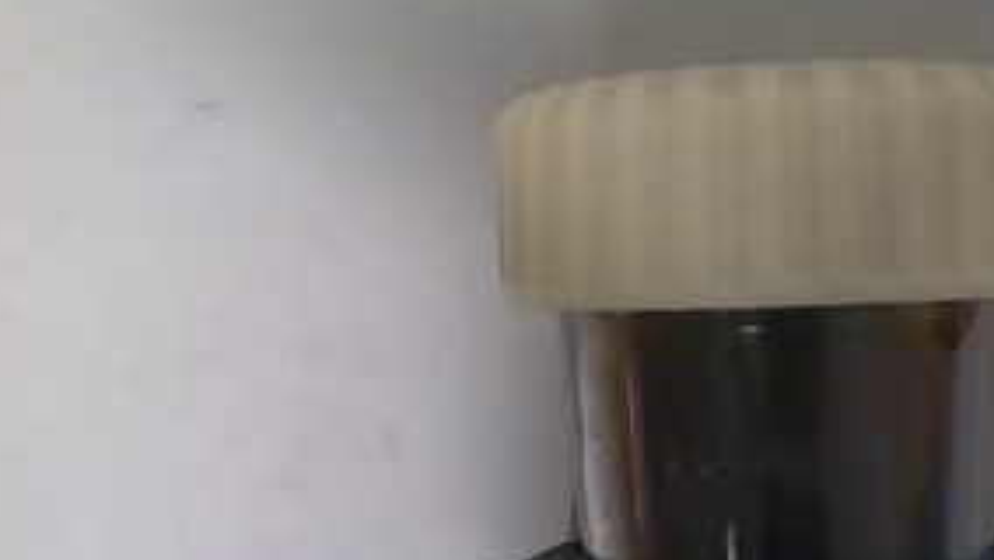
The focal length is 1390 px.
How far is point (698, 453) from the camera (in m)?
0.075
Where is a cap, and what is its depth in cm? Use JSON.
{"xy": [785, 187], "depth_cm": 7.0}
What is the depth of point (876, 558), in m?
0.075
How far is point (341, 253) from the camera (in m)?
0.102
